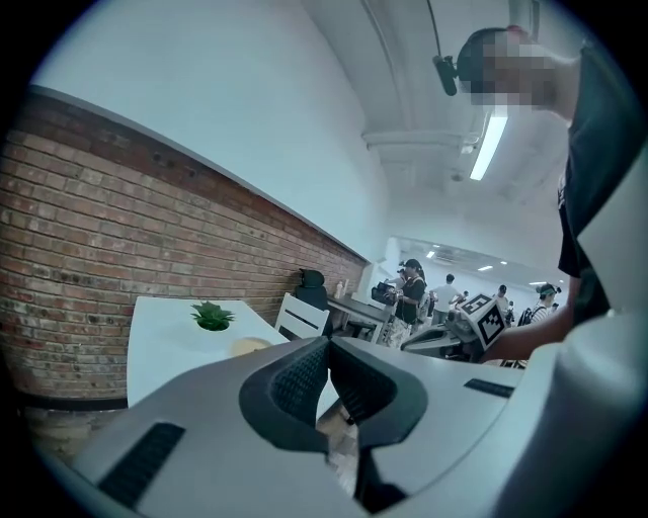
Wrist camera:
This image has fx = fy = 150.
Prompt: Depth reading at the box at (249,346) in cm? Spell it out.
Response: fifty centimetres

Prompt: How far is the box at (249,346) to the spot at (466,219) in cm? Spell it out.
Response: three hundred seventy-four centimetres

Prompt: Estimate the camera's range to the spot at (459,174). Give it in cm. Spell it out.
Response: one hundred seventy-four centimetres

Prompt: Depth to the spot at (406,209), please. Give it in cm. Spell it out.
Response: two hundred ninety-eight centimetres

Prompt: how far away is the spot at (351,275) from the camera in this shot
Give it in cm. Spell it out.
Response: two hundred sixty-three centimetres

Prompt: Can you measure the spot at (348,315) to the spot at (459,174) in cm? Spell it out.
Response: three hundred three centimetres

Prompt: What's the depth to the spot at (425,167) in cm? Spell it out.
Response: two hundred eight centimetres

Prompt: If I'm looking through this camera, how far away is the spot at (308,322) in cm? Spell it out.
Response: one hundred one centimetres

